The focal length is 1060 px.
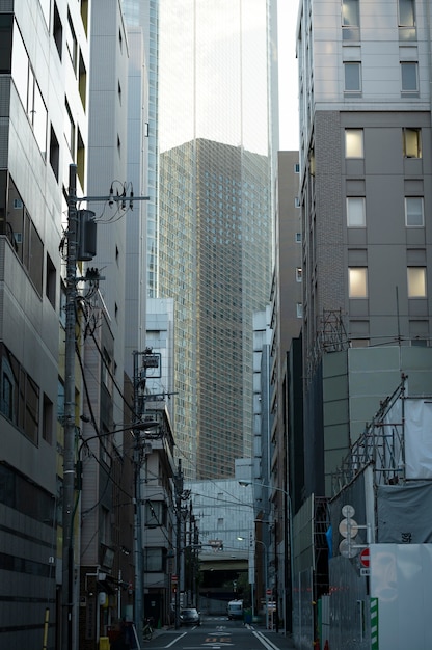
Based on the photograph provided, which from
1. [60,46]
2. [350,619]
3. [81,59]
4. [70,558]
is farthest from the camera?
[81,59]

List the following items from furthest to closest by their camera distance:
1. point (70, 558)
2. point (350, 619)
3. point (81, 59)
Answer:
1. point (81, 59)
2. point (350, 619)
3. point (70, 558)

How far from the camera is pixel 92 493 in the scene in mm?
45250

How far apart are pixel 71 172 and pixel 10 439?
6454 mm

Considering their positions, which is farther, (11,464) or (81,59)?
(81,59)

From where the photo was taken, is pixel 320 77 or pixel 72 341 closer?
pixel 72 341

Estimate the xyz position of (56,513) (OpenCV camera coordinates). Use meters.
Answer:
(-5.19, 6.14, 34.47)

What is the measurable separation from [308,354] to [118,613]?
713 inches

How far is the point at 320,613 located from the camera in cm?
3997

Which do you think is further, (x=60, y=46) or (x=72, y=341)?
(x=60, y=46)

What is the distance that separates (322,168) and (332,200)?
6.21ft

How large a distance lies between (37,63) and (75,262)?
821 centimetres

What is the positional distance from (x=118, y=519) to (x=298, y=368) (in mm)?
19248

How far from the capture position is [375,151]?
56.8 metres

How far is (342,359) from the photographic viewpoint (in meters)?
51.5

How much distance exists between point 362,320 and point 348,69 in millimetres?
14278

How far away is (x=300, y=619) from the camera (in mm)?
49156

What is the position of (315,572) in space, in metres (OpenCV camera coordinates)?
(4.36, 10.90, 46.56)

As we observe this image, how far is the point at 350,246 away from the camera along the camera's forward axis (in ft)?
183

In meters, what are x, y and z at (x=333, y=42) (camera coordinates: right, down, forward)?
(6.51, -15.63, 58.47)

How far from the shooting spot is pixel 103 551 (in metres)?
48.2

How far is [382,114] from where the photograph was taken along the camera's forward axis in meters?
57.4

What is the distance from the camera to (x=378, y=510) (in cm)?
2508
